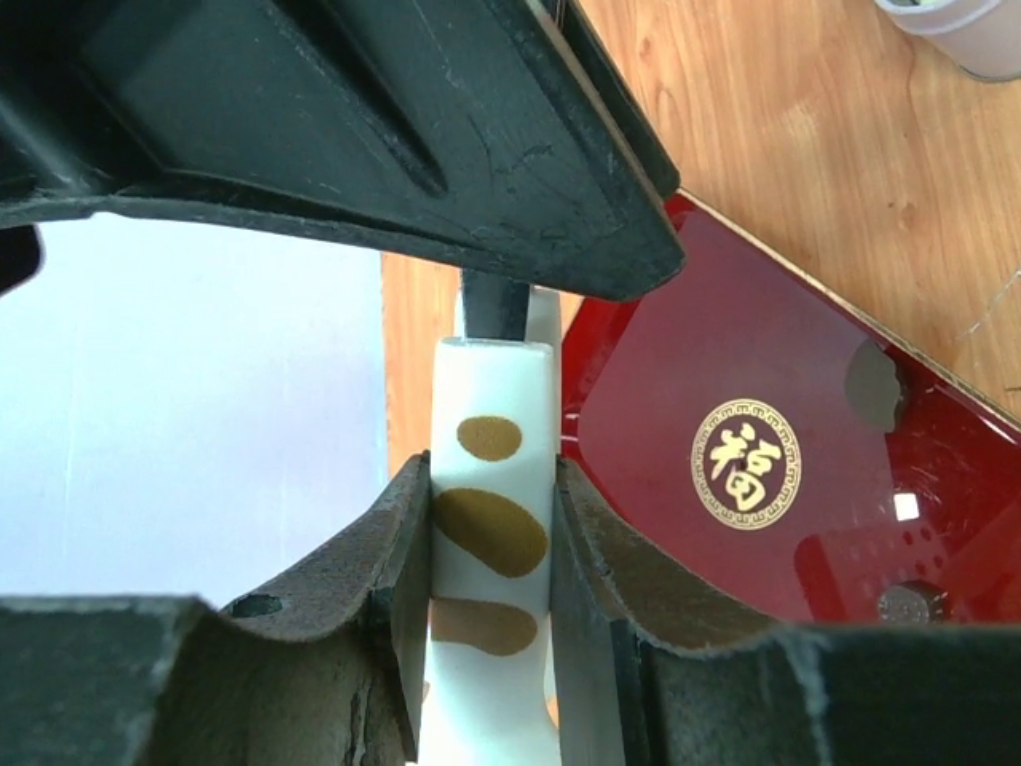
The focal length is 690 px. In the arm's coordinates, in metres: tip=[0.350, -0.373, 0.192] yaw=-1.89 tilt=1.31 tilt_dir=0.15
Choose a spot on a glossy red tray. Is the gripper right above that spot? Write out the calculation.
Glossy red tray: pixel (820, 471)
Where the gripper would land: (913, 482)
Error right in the image ≈ -0.034 m
Error up in the image ≈ 0.005 m
Image right, in the arm's axes = (cos(yaw), sin(yaw)) = (cos(-1.89), sin(-1.89)) = (-0.314, -0.949)
Image up, in the arm's axes = (-sin(yaw), cos(yaw)) = (0.949, -0.314)
Move = error right × image right + error up × image up = -0.034 × (-0.314, -0.949) + 0.005 × (0.949, -0.314) = (0.015, 0.031) m
Goal = tip + move = (0.350, -0.373) + (0.015, 0.031) = (0.365, -0.342) m
Distance to move = √(0.015² + 0.031²) = 0.034 m
Lined up (within 0.02 m)? 0.034 ≥ 0.02, so no
